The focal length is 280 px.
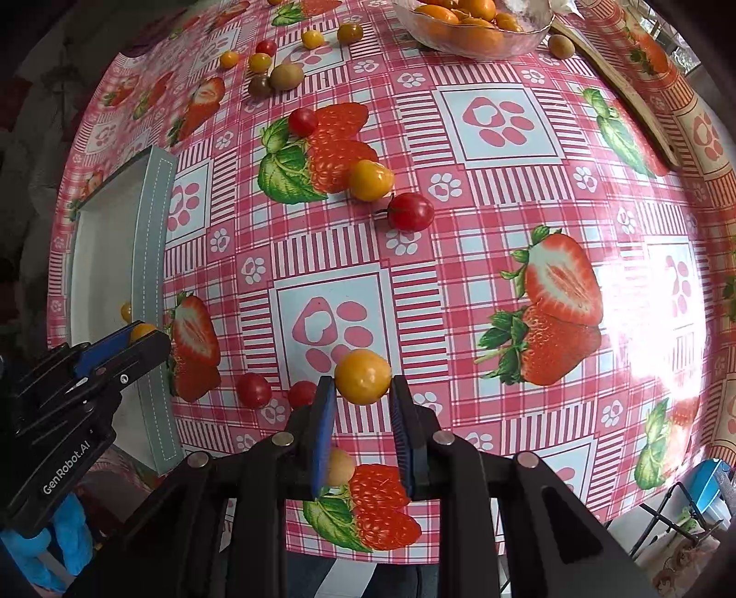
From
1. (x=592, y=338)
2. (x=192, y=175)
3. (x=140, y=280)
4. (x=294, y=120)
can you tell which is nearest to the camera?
(x=592, y=338)

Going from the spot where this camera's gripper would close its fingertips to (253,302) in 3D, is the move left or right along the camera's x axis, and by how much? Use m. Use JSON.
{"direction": "left", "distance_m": 0.072}

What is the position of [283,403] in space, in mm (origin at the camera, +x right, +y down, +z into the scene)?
(-50, 58, 173)

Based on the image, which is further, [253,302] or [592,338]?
[253,302]

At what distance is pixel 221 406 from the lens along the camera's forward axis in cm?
18.7

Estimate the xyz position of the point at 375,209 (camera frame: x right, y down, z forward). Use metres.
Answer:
(0.008, -0.061, 0.158)

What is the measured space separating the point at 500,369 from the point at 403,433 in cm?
8.7

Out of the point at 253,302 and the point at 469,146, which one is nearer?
the point at 469,146

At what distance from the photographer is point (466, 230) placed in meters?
0.145

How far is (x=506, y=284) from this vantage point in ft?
0.461

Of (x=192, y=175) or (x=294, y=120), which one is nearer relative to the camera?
(x=294, y=120)

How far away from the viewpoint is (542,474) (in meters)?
0.054

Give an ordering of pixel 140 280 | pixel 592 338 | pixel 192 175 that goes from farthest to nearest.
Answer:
pixel 192 175 > pixel 140 280 > pixel 592 338

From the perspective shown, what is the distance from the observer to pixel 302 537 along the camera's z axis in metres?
0.167

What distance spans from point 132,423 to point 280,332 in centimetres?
23.0

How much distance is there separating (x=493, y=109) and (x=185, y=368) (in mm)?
300

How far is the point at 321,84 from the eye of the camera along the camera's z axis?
0.546ft

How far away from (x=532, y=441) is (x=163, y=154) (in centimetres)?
35.8

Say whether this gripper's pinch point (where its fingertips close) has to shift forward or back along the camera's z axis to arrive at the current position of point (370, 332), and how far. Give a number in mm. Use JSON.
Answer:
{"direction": "forward", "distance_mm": 30}

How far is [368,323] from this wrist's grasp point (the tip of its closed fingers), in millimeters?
43

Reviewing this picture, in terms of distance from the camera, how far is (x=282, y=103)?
6.86 inches

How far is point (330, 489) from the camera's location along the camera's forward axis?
16.6cm

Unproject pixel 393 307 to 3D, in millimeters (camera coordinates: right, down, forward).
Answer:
(18, -4, 156)

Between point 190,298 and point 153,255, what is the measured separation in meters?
0.053

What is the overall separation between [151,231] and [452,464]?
0.253m

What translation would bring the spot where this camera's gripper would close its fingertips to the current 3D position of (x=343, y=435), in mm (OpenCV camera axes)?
(-12, 39, 34)

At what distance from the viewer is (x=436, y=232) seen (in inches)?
5.86
